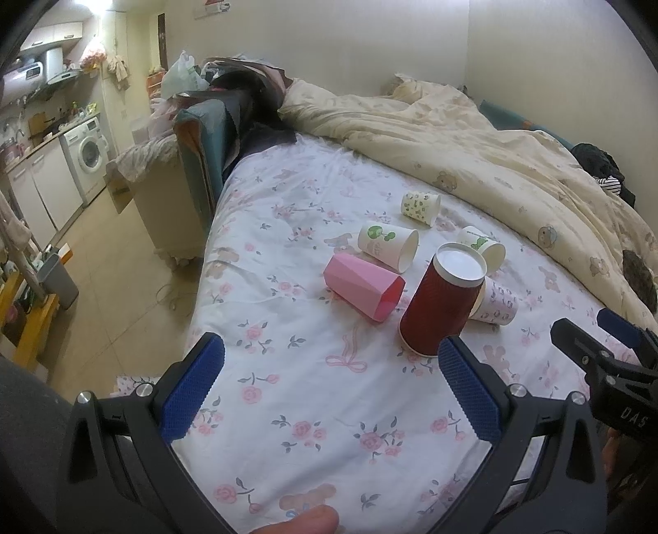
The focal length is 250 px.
**Question:** What's the depth of the point at (137, 169) in this frame?
**Answer:** approx. 56.8 centimetres

**Question:** Tell me how far into the scene the point at (311, 46) sits, measured from the camera.
**Answer:** approx. 110.8 centimetres

**Question:** Does this frame include the pink cup?
**Answer:** yes

